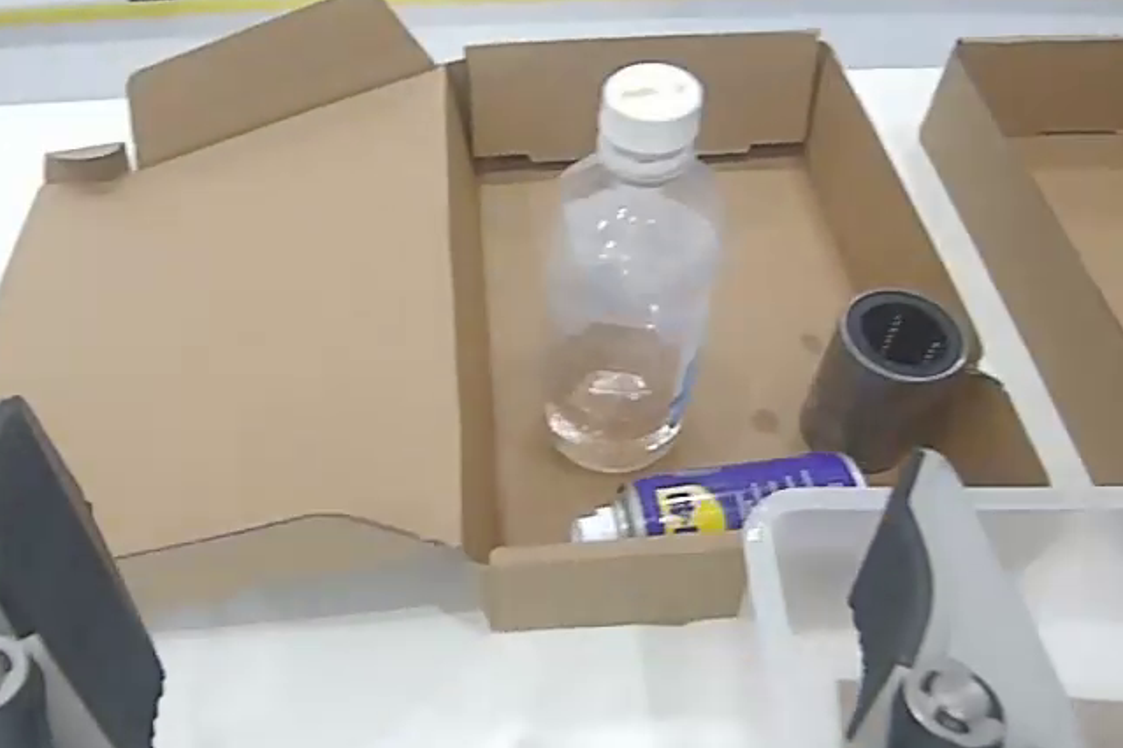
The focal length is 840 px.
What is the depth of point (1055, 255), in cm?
38.4
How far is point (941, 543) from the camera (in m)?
0.103
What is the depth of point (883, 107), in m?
0.538
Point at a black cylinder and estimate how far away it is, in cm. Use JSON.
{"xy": [900, 352], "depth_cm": 35.7}
